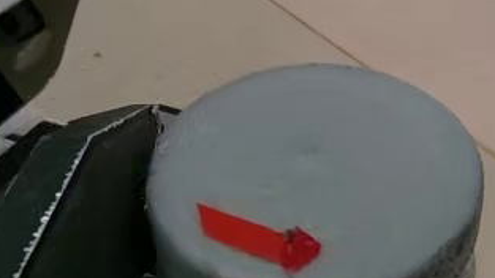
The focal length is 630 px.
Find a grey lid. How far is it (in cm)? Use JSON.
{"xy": [317, 206], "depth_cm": 7.7}
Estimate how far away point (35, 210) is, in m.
0.066
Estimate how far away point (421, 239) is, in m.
0.074
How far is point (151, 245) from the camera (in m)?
0.094
